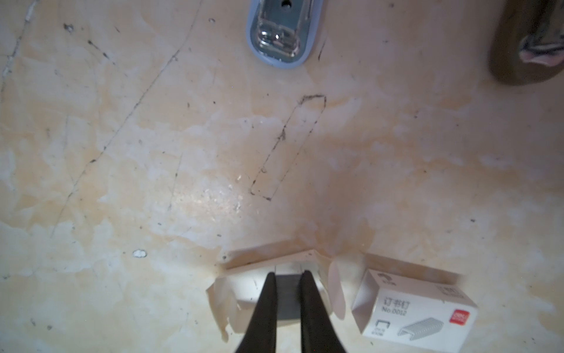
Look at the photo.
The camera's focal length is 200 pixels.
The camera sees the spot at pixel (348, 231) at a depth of 4 inches.
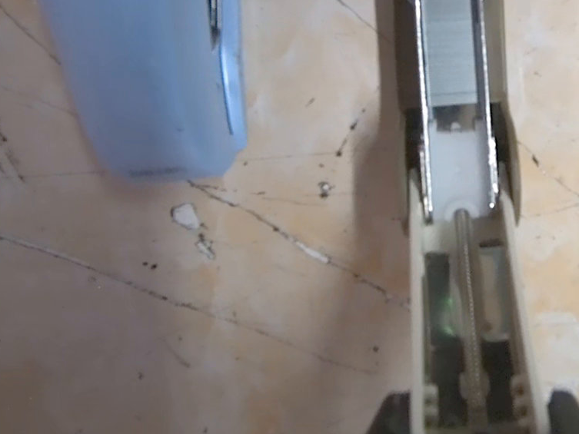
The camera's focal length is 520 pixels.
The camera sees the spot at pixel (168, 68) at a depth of 4 inches.
